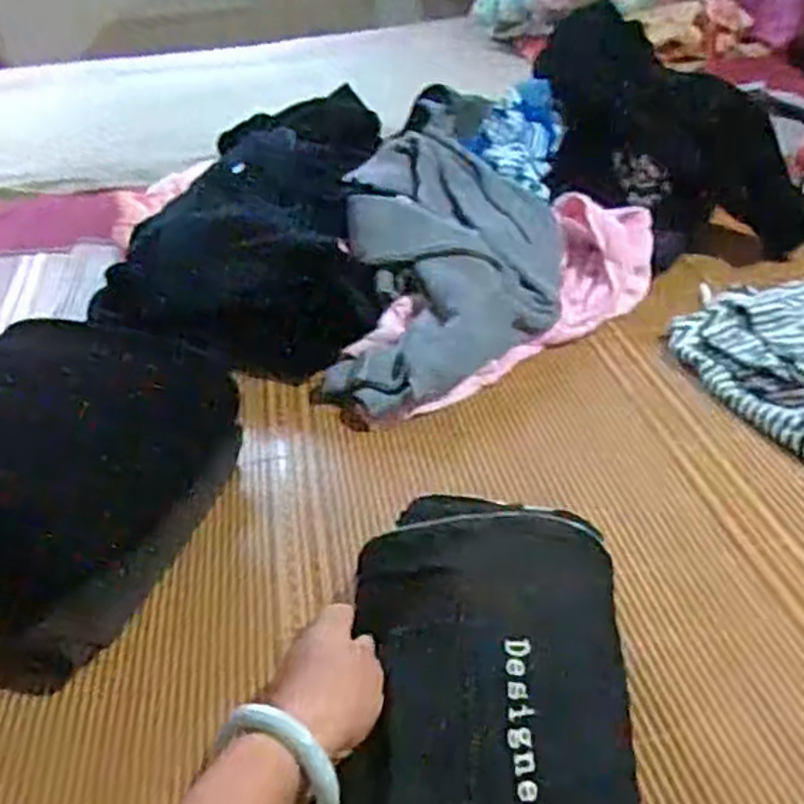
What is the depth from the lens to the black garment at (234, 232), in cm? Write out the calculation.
Edges: (301, 101), (301, 382)
True size across the view ≈ 32.8 cm
Size in pixels = 382 - 101 = 281 px
Focal length ≈ 830 px
Depth = focal length × true size / size in pixels = 830 × 32.8 / 281 = 96.9 cm
